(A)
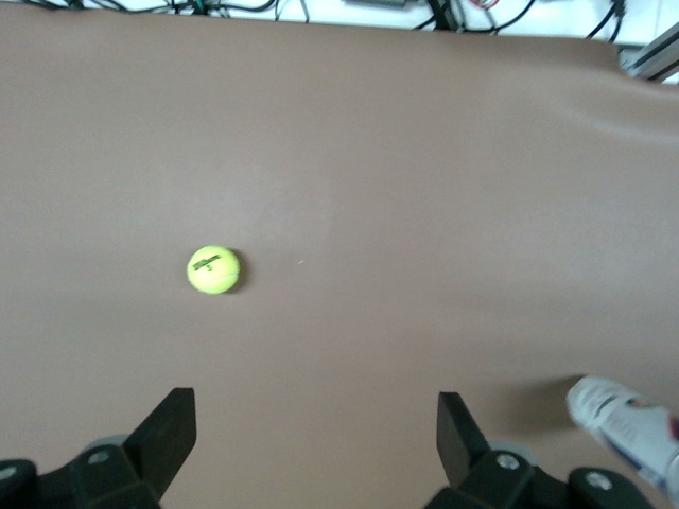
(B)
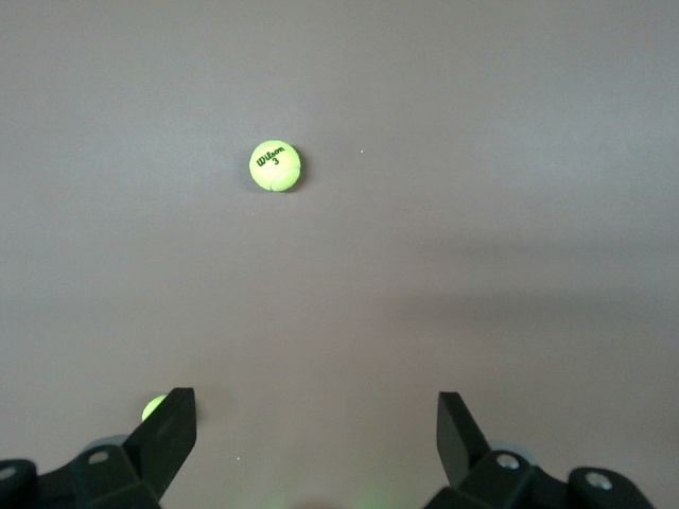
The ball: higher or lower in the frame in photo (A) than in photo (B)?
Lower

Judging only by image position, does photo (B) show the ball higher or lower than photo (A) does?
Higher

